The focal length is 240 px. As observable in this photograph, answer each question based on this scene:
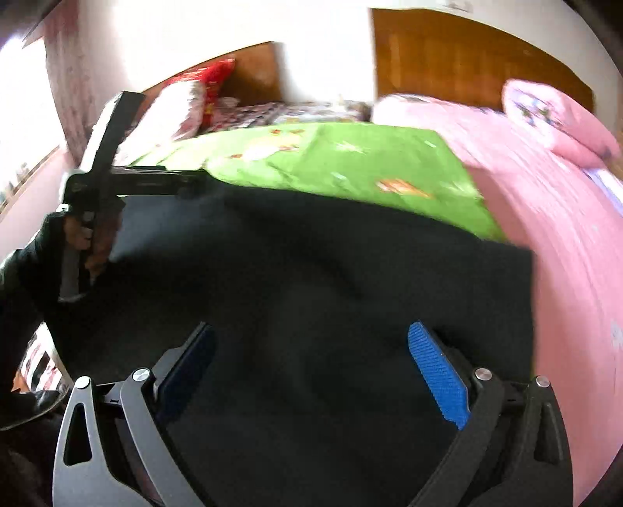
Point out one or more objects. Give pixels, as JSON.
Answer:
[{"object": "pink bedding", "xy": [565, 254]}]

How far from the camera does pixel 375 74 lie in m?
1.037

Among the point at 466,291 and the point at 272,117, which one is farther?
the point at 272,117

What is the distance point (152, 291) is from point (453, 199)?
0.318 meters

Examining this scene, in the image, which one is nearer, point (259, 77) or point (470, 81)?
point (470, 81)

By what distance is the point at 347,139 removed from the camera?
365mm

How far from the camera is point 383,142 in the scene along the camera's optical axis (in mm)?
345

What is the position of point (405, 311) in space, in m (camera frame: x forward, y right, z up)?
(0.136, 0.057, -0.032)

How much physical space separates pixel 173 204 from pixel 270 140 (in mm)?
225

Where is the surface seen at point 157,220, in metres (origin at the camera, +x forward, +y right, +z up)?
(0.241, -0.183, 0.046)

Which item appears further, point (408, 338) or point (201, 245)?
point (201, 245)

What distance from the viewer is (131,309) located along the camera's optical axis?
17.1cm

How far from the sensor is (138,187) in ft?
0.542

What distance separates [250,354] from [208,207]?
6.22 inches

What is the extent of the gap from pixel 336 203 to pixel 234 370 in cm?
14.7

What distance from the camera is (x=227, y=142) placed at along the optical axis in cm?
43.2

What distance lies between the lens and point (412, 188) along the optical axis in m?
0.251

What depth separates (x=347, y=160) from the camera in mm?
310
